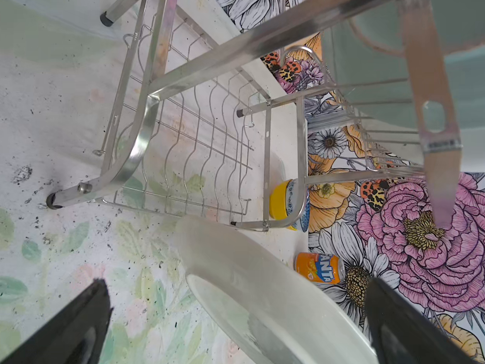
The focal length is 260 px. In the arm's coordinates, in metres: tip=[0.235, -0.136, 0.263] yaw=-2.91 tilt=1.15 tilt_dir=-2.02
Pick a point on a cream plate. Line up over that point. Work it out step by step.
Cream plate: pixel (263, 285)
Going straight down, the gripper lands at: (3, 264)
Gap right in the picture ≈ 0.059 m
Gap up in the picture ≈ -0.005 m
Picture right, in the arm's axes = (cos(yaw), sin(yaw)) = (cos(-2.91), sin(-2.91)) = (-0.973, -0.230)
Picture up, in the arm's axes = (-sin(yaw), cos(yaw)) = (0.230, -0.973)
Move = gap right × picture right + gap up × picture up = 0.059 × (-0.973, -0.230) + (-0.005) × (0.230, -0.973) = (-0.059, -0.009) m
Target = tip + move = (0.235, -0.136) + (-0.059, -0.009) = (0.176, -0.145) m
Distance to move = √((-0.059)² + (-0.009)²) = 0.060 m
Already lined up (within 0.02 m)? 0.060 ≥ 0.02, so no
